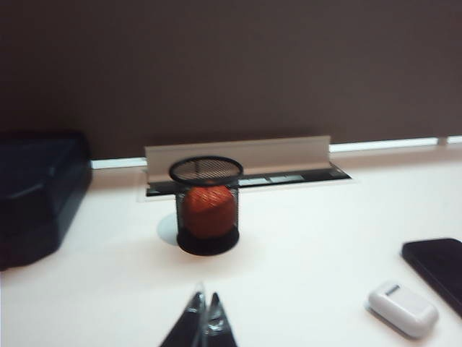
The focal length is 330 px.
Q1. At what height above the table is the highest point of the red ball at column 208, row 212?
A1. It reaches 7.8 cm.

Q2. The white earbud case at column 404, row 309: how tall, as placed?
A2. It stands 2.3 cm high.

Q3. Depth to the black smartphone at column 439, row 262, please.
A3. Somewhere near 37.0 cm.

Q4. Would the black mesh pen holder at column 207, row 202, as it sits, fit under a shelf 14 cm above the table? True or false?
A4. True.

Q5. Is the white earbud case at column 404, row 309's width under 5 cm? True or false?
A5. True.

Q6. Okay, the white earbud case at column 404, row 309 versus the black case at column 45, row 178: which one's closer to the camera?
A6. The white earbud case is in front.

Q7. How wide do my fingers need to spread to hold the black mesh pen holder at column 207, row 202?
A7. Around 7.6 cm, I'd say.

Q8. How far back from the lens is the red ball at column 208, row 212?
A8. About 38.3 cm.

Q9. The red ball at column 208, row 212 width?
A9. About 6.6 cm, judging by the image.

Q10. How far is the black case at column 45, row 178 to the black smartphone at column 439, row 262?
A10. About 46.4 cm.

